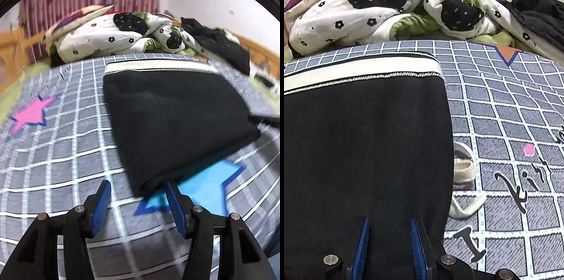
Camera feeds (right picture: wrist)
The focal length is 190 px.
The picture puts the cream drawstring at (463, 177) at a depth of 16.0 centimeters.
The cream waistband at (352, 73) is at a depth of 21.4 centimeters.
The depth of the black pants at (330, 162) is 15.1 centimeters.
